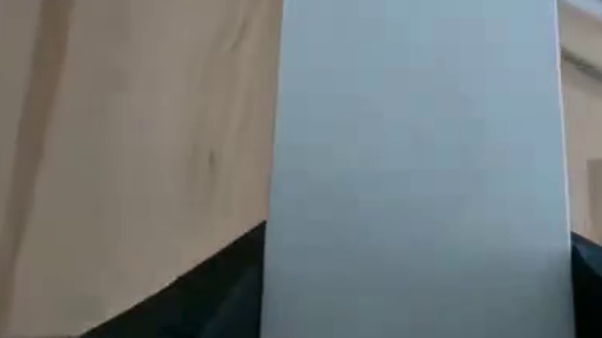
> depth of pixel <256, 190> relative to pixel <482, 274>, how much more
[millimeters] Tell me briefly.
The gap is 77 mm.
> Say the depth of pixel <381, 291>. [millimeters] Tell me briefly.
I'd say 79 mm.
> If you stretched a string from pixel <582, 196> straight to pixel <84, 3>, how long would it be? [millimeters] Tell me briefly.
~170 mm
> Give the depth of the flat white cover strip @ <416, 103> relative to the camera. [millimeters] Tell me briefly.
Somewhere near 84 mm.
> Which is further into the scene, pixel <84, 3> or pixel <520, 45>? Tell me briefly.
Pixel <84, 3> lies farther out.
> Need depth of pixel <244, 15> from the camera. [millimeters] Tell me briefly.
It's about 167 mm away.
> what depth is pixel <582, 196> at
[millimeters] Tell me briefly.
It's 156 mm away.
